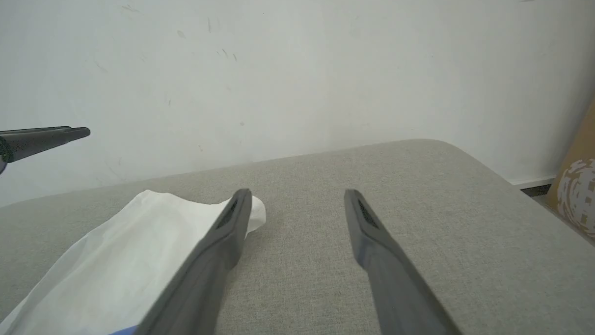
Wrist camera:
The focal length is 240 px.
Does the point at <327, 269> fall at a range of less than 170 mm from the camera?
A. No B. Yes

A. No

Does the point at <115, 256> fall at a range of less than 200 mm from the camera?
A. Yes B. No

B. No

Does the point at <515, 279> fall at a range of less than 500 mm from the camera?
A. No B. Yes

B. Yes

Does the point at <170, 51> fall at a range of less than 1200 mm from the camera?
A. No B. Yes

B. Yes

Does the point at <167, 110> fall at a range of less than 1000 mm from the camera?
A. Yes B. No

A. Yes

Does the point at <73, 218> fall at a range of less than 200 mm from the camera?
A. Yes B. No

B. No

